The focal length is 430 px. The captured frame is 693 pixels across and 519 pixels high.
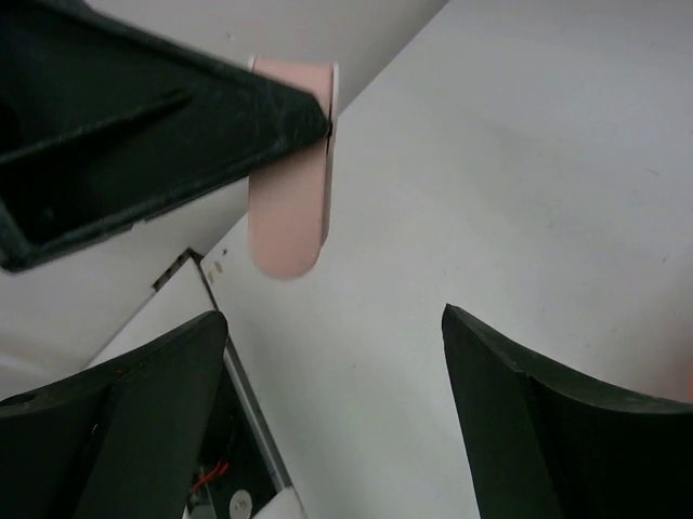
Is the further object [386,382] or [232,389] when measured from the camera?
[232,389]

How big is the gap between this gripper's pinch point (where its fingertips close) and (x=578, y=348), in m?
0.250

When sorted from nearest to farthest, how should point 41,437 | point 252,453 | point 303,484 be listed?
point 41,437
point 303,484
point 252,453

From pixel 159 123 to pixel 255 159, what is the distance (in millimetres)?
25

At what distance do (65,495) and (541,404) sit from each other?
3.11 inches

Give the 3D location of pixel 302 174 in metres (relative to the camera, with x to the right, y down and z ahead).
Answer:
(-0.013, -0.025, 0.121)

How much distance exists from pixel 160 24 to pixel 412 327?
456mm

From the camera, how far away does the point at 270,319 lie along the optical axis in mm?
516

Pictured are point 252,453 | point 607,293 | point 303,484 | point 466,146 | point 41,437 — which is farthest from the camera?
point 466,146

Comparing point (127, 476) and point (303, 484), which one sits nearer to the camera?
point (127, 476)

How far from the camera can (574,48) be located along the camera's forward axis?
1.459 ft

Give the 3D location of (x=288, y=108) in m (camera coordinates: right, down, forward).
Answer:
(-0.015, -0.040, 0.110)

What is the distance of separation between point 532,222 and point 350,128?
0.307 meters

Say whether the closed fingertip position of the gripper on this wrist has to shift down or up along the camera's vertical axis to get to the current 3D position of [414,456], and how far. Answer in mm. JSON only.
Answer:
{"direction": "down", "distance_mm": 141}

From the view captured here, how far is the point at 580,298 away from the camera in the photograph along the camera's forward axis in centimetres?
33.4

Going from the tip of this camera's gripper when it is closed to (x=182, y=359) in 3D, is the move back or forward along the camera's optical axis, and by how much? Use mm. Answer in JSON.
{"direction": "back", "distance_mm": 39}

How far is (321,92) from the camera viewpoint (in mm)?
118

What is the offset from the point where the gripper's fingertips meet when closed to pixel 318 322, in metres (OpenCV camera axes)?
(-0.028, 0.047, 0.323)

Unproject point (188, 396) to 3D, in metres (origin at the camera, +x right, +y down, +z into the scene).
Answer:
(-0.043, 0.036, 0.114)

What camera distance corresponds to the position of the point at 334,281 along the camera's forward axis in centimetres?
48.6

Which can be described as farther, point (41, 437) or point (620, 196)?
point (620, 196)

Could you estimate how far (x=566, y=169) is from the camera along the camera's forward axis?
0.389 meters

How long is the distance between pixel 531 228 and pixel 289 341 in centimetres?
27.8

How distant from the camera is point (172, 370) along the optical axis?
104 millimetres

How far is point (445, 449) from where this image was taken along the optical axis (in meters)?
0.340

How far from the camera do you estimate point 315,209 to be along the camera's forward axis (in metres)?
0.124

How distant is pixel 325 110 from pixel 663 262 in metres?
0.313
